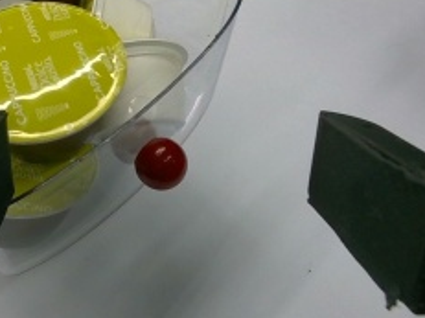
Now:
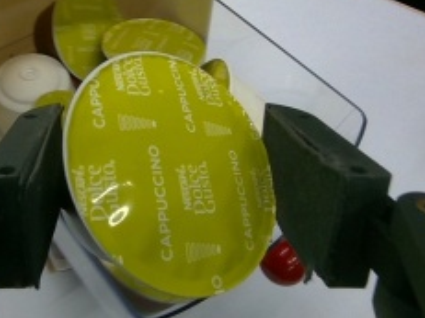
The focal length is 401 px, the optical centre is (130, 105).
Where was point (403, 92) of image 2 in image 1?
[356, 22]
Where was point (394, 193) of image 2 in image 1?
hidden
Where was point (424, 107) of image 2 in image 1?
[378, 33]
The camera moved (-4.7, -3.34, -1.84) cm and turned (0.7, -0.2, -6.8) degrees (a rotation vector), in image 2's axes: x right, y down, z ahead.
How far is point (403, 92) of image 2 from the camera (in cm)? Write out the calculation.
Same point in image 1: (356, 22)
Lens distortion: small
Without the rotation = (356, 22) rotated by (-0.7, 0.2, 6.8) degrees = (365, 54)
Shift in x = 365 - 403 = -38 px
Pixels from centre = 365 - 130 = 235 px
Depth = (focal length * move right - pixels from centre * move ahead) / shift = (401 * (-4.7) - 235 * (-1.84)) / (-38) = (-1884.7 - (-432.4)) / (-38) = -1452.3 / (-38) = 38.2 cm
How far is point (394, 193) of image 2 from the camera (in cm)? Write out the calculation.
Same point in image 1: hidden, so can't triangulate
Estimated depth: about 29.7 cm
